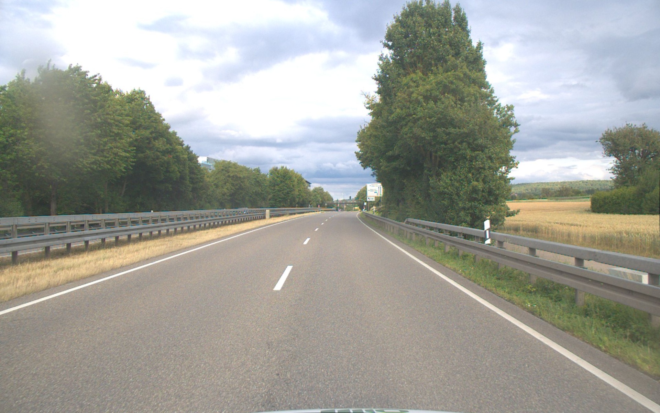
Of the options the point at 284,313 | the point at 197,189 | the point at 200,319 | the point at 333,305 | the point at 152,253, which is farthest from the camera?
the point at 197,189

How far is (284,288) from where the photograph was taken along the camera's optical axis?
404 inches

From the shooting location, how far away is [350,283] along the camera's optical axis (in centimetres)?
1092

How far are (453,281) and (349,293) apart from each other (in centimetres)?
257

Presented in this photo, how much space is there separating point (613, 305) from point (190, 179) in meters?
66.9

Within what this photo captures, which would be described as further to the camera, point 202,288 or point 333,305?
point 202,288

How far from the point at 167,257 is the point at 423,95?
16.7 m

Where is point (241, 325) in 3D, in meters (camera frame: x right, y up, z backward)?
(-1.19, -1.48, -7.06)

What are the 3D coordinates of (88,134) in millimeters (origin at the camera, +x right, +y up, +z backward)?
(-18442, 4911, -41529)

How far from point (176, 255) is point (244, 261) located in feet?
8.68

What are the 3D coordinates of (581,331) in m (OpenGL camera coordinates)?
(3.02, -1.51, -6.83)

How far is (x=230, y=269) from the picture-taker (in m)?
12.9

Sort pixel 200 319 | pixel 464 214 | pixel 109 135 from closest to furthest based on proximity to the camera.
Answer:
1. pixel 200 319
2. pixel 464 214
3. pixel 109 135

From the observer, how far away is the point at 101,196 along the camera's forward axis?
50982mm

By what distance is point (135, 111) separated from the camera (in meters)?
53.4

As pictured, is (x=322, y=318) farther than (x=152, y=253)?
No

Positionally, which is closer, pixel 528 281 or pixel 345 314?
pixel 345 314

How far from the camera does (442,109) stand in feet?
84.0

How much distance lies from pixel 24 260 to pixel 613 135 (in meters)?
67.9

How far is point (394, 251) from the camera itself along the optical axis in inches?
724

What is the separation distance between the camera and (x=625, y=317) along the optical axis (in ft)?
24.2

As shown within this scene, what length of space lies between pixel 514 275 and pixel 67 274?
9.52 meters

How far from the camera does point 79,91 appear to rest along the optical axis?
4004 centimetres
